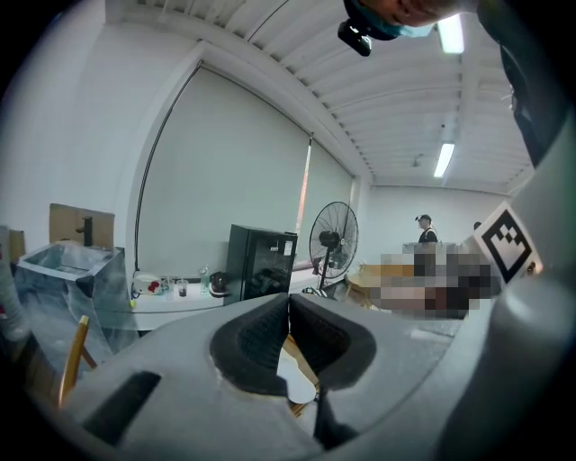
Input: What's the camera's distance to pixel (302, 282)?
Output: 183 cm
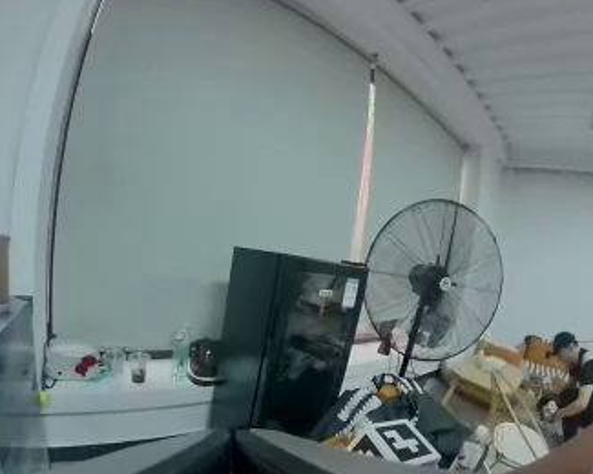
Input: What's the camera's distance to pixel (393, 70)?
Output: 217 cm
